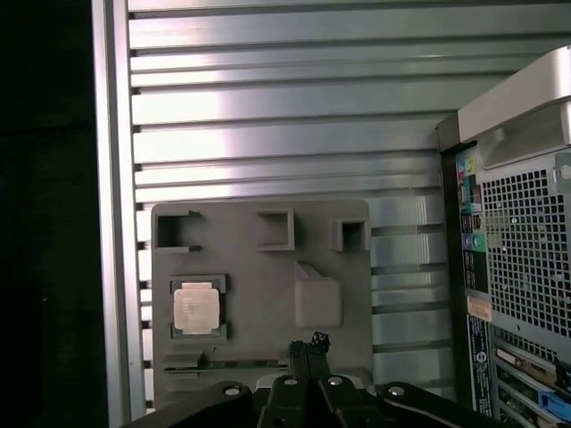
Q: The cpu at pixel (197, 310) is how far from the camera? (in m)
A: 0.335m.
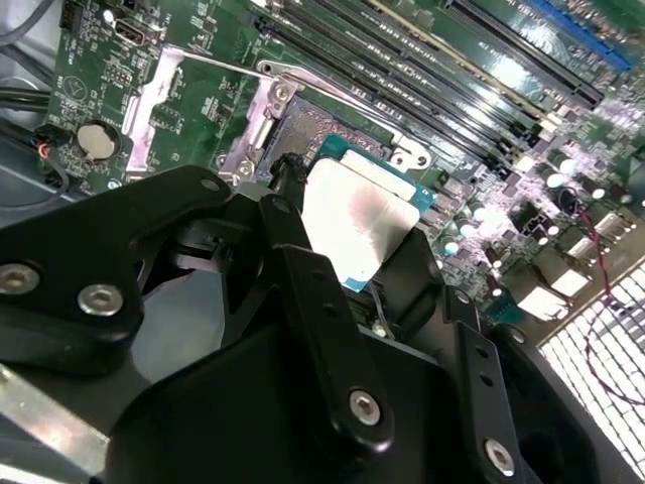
Q: The cpu at pixel (358, 217) is how far from the camera? (in m)
A: 0.144m.
